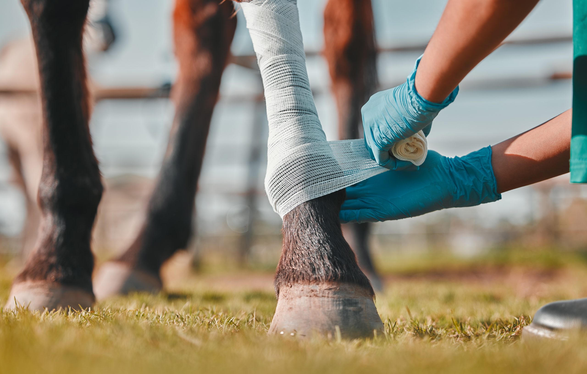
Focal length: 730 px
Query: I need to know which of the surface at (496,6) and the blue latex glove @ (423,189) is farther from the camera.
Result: the blue latex glove @ (423,189)
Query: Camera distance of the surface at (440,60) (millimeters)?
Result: approx. 740 mm
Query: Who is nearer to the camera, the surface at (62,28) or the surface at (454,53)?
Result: the surface at (454,53)
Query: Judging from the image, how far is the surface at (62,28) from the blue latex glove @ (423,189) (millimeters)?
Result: approx. 503 mm
